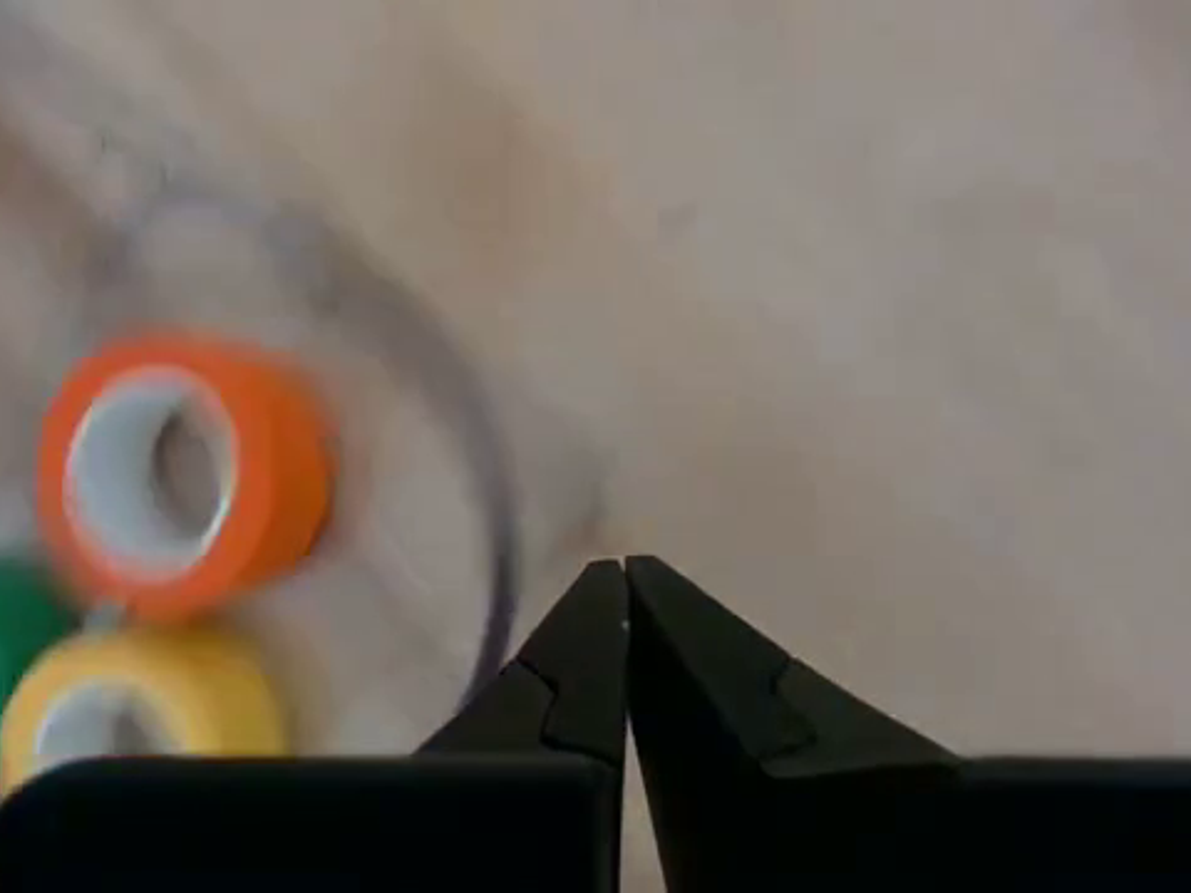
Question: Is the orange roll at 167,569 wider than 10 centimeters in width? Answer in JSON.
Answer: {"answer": false}

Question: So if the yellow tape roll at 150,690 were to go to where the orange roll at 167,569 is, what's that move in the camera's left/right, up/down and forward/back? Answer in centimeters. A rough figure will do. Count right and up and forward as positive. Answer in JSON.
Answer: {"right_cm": 1, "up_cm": 3, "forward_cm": 0}

